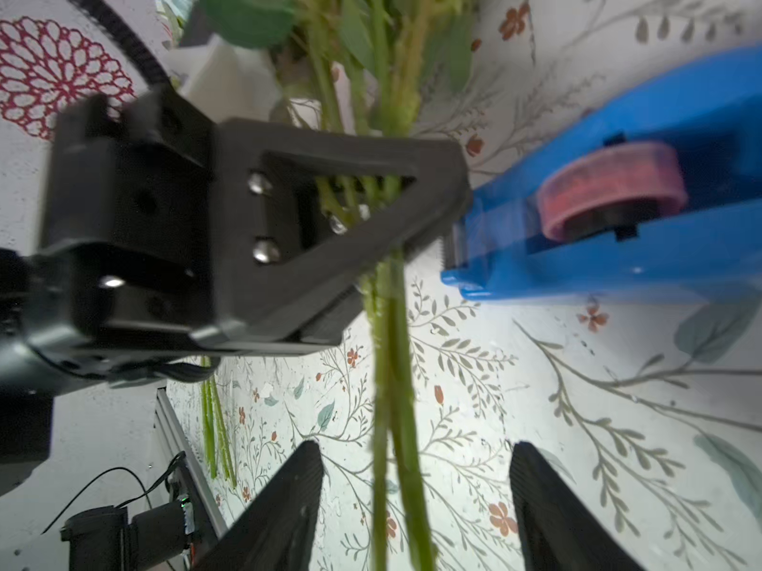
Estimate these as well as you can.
- Estimate the width of the tape roll located at column 611, row 187: is it above 9 millimetres?
- yes
- Holding the camera still, in which sideways direction must the tape roll located at column 611, row 187 be moved to be centred in the image?
- left
- In which horizontal direction must the tape dispenser located at column 681, row 247 be translated to be centred in the frame?
- left
